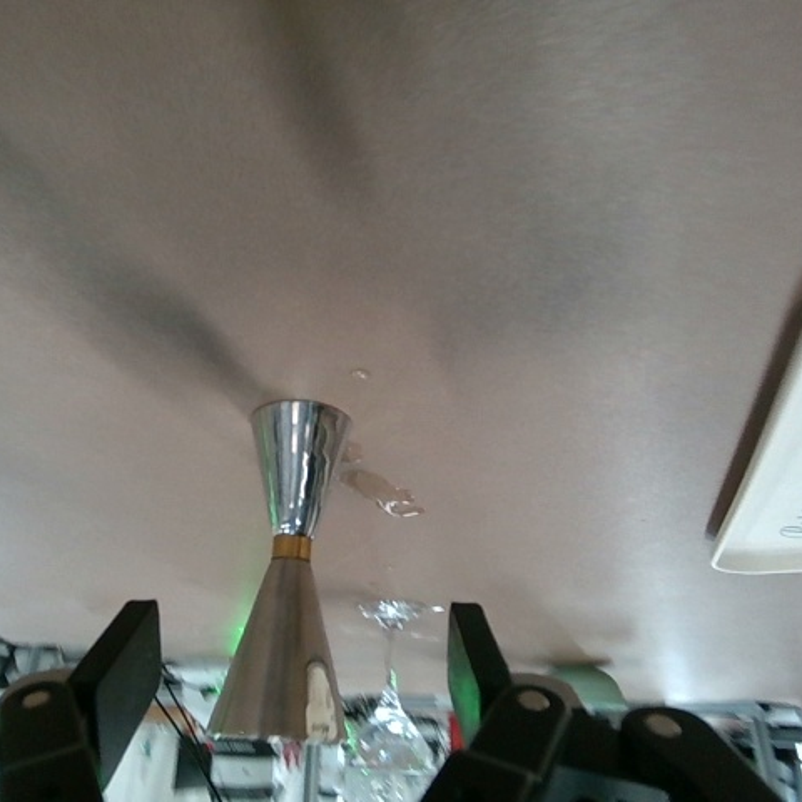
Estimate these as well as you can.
Question: What is the shiny steel cone-shaped cup at (279,689)'s position relative to the fingertips, in the tool frame, in inches?
Answer: Left 0.4 inches, then down 1.1 inches, then forward 1.4 inches

